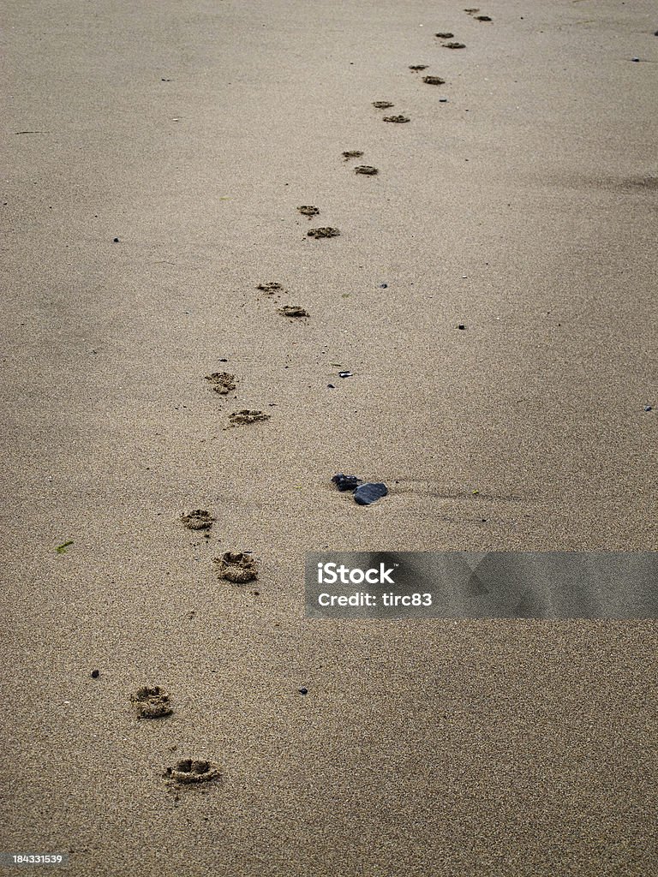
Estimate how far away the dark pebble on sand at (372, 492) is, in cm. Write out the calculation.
Edge pixels: (354, 500), (385, 485)
Physical size ≈ 11.7 cm
Size in the image = √((385 − 354)² + (500 − 485)²) = 34 px
Focal length ≈ 890 px
Distance = focal length × physical size ÷ size in the image = 890 × 11.7 ÷ 34 = 306.3 cm
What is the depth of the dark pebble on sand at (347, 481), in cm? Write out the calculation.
Edge pixels: (331, 479), (360, 485)
Physical size ≈ 10.0 cm
Size in the image = √((360 − 331)² + (485 − 479)²) = 30 px
Distance = focal length × physical size ÷ size in the image = 890 × 10.0 ÷ 30 = 296.7 cm
